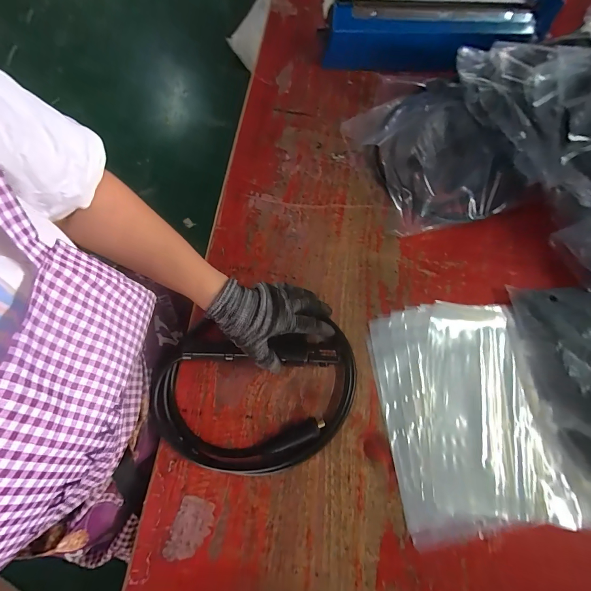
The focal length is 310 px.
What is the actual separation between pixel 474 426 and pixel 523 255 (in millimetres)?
273

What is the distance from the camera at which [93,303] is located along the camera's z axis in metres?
0.241

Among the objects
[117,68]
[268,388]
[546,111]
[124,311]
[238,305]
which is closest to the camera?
[124,311]

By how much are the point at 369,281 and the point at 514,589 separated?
405 mm

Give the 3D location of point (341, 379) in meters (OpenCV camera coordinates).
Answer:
(0.062, 0.114, 0.412)

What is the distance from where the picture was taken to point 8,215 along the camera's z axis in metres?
0.191

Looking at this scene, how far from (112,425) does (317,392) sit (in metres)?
0.239

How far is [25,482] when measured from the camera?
189mm

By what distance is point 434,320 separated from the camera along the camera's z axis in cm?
42.8

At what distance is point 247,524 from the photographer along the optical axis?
35.7cm

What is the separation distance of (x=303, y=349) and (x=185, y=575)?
0.283m

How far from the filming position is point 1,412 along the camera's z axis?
0.559 ft

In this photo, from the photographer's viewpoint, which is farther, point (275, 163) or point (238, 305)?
point (275, 163)

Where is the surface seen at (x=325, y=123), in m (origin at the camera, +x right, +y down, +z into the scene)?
(0.052, -0.301, 0.536)

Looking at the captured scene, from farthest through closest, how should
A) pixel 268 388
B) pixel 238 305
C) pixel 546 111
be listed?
pixel 546 111, pixel 268 388, pixel 238 305

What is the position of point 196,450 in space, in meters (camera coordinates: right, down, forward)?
(-0.120, 0.189, 0.371)

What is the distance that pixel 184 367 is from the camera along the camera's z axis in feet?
1.325

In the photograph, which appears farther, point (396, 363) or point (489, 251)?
point (489, 251)

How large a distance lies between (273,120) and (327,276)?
303 mm

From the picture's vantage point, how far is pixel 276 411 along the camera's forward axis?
396mm

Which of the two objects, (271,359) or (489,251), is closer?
(271,359)

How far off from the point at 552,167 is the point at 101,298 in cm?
60.7

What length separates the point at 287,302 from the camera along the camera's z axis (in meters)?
0.374
